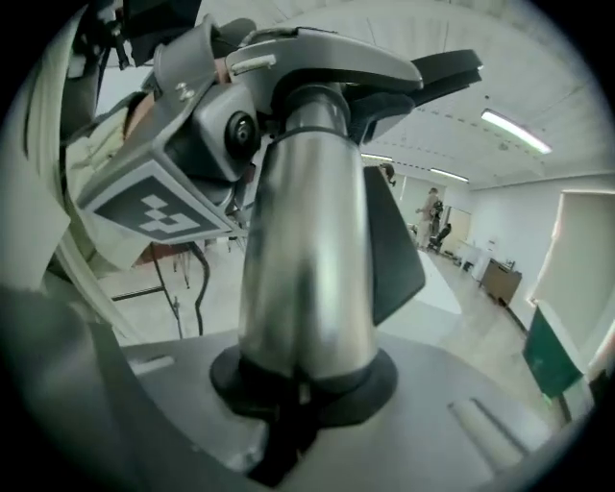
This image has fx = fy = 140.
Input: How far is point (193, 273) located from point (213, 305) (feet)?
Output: 1.9 feet
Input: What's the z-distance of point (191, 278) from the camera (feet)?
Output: 4.3 feet
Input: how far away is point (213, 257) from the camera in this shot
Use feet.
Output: 5.9 feet
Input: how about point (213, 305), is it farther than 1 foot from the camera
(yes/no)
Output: yes
